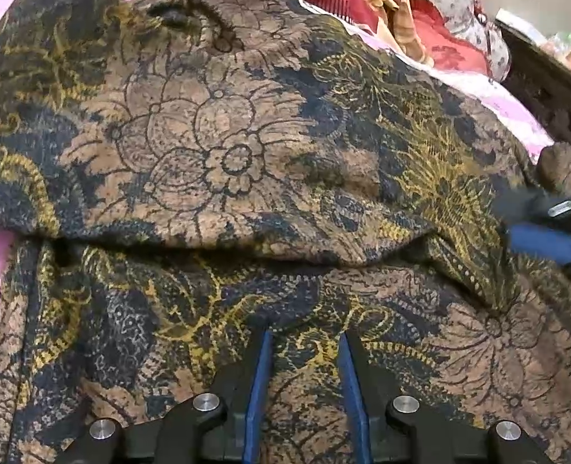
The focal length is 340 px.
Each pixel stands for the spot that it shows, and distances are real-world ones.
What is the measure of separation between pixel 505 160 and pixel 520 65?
121.9 cm

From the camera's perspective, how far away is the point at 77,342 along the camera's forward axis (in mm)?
89

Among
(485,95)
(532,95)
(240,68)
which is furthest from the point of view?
(532,95)

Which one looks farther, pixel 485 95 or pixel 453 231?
pixel 485 95

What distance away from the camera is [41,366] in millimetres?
77

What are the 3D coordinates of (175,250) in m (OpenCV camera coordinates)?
(-0.041, 0.006, 0.123)

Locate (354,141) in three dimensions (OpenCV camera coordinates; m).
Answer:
(0.041, -0.055, 0.197)

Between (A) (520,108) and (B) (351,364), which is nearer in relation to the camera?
(B) (351,364)

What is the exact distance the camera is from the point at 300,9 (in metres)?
0.265

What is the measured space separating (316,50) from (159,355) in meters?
0.236

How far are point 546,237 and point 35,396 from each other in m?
0.270

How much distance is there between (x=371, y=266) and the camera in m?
0.149

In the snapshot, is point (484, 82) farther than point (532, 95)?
No

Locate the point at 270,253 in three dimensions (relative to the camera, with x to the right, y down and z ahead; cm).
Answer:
(-0.6, 0.8, 13.4)

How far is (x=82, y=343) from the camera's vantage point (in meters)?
0.090

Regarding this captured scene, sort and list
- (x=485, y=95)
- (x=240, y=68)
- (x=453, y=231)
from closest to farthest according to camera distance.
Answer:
(x=453, y=231) → (x=240, y=68) → (x=485, y=95)

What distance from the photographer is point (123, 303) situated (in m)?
0.100

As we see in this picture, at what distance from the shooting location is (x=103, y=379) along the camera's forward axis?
8.6 centimetres

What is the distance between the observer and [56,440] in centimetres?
6.7

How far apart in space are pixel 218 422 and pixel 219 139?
0.419ft

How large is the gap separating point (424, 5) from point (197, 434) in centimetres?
109.8

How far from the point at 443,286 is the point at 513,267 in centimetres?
7.7

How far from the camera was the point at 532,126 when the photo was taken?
1.506 ft
